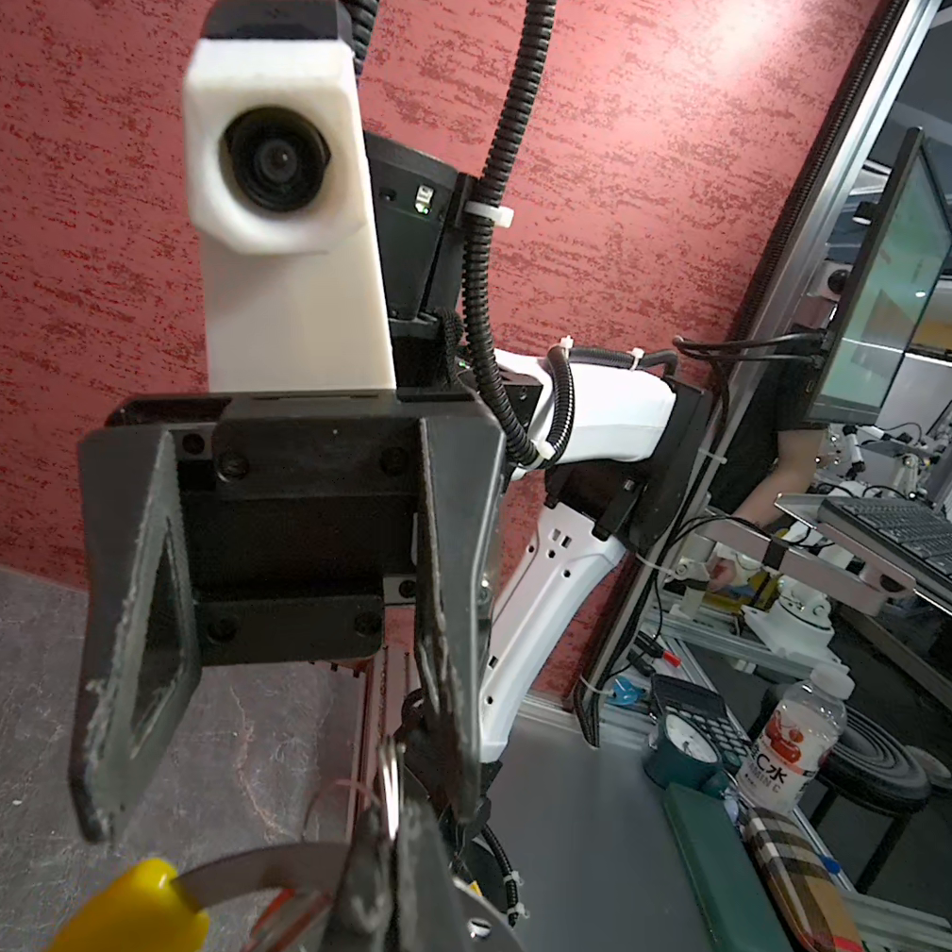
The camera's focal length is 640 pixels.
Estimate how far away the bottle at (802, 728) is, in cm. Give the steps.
Real size ≈ 18.0 cm
Edge pixels: (757, 804), (840, 666)
Apparent size = √((840 − 757)² + (804 − 666)²) = 161 px
Depth = focal length × real size / apparent size = 640 × 18.0 / 161 = 71.6 cm
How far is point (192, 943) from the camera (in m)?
0.105
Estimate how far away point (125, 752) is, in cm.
10.4
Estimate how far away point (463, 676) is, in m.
0.108
